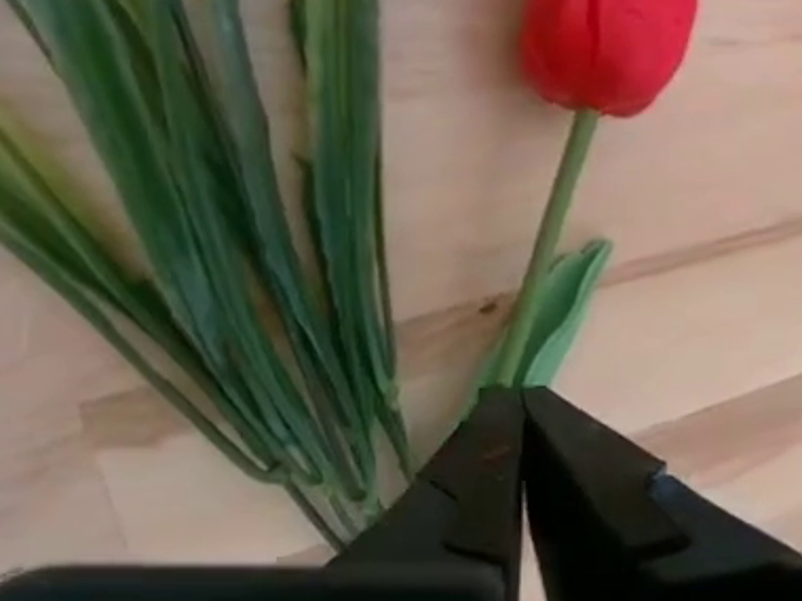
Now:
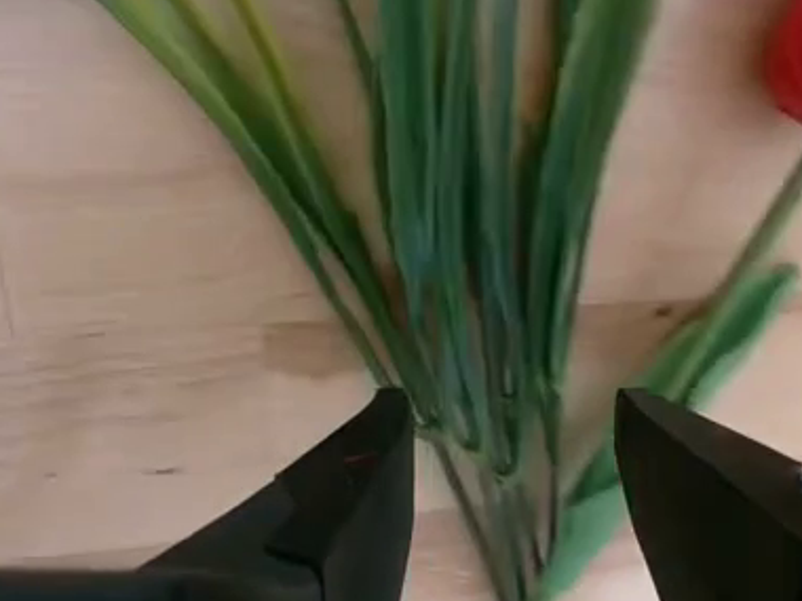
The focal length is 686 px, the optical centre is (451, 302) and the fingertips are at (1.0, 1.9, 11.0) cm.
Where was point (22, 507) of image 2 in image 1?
out of view
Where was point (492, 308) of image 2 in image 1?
[302, 343]
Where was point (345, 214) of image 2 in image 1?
[131, 279]
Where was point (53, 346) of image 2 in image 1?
out of view
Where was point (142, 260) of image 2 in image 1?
out of view
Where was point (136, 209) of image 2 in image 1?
out of view
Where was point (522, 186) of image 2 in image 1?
[308, 221]
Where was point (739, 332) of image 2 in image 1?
[567, 312]
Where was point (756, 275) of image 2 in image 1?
[563, 256]
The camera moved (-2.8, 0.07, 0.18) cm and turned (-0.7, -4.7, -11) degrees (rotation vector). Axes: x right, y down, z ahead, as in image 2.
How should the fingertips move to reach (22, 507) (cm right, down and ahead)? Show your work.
In image 1: out of view, so can't triangulate
Depth by eye ≈ 14.6 cm
Right of the camera ≈ -9.3 cm
Down from the camera ≈ 4.4 cm
From the fingertips = (right, down, depth) - fingertips = (-9.3, 4.4, 14.6) - (1.0, 1.9, 11.0) = (-10.3, 2.5, 3.6) cm
Between the fingers? no
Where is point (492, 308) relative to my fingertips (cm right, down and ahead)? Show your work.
In image 1: (302, 343)
Lens distortion: small
Corrected for the turn = (302, 343) rotated by (0.7, 4.7, 11) degrees = (356, 311)
Disparity in x = 356 - 492 = -136 px
Pixels from centre = 356 - 451 = -95 px
Depth = (focal length × move right - pixels from centre × move ahead) / disparity = (686 × (-2.8) - (-95) × 0.18) / (-136) = (-1920.8 - (-17.1)) / (-136) = -1903.7 / (-136) = 14.0 cm
Right of the camera = (x - centre x) × depth / focal length = (492 - 451) × 14.0 / 686 = 0.8 cm
Down from the camera = (y - centre y) × depth / focal length = (308 - 302) × 14.0 / 686 = 0.1 cm
From the fingertips = (right, down, depth) - fingertips = (0.8, 0.1, 14.0) - (1.0, 1.9, 11.0) = (-0.2, -1.8, 3.0) cm
Between the fingers? no
